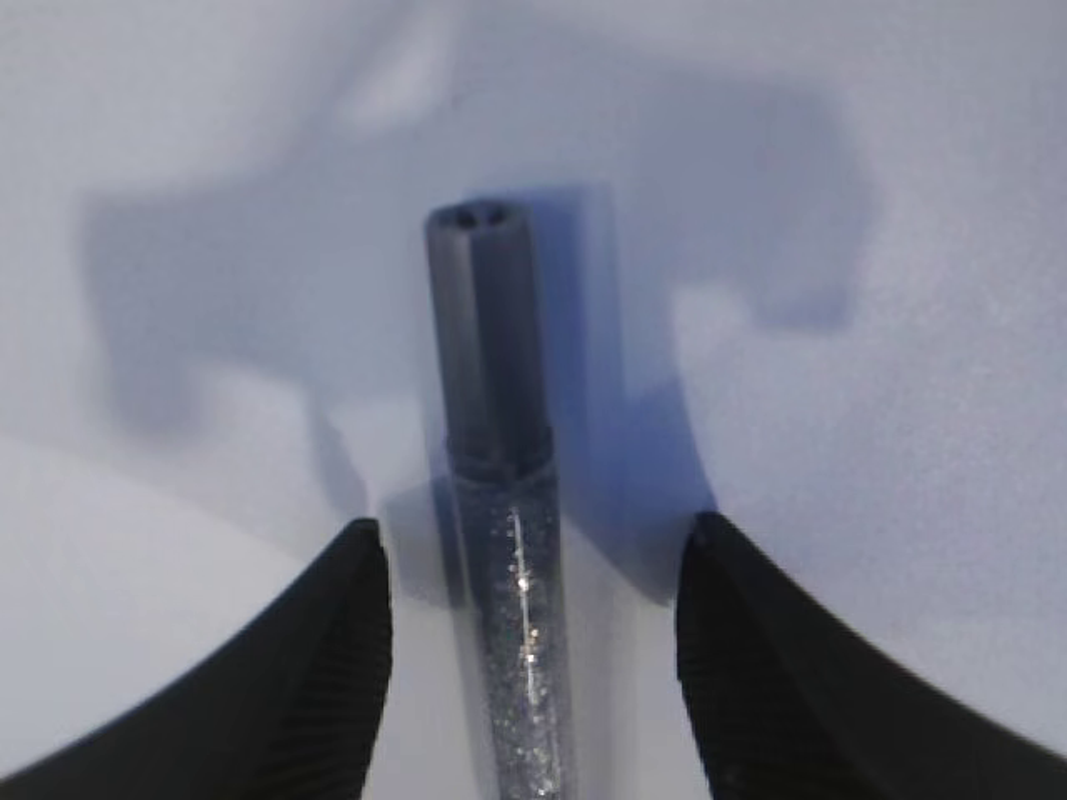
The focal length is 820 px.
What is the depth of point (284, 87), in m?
0.093
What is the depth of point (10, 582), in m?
0.132
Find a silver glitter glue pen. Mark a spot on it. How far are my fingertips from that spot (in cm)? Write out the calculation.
Where the fingertips would meet: at (529, 539), depth ≈ 12.1 cm
Silver glitter glue pen: at (479, 242), depth ≈ 8.9 cm
Forward = object depth − fingertip depth = 8.9 − 12.1 = -3.2 cm
Right of the fingertips ≈ -0.5 cm
Down from the fingertips ≈ -3.9 cm
Distance = √(forward² + right² + down²) = √((-3.2)² + (-0.5)² + (-3.9)²) = 5.1 cm
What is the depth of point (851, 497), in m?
0.115
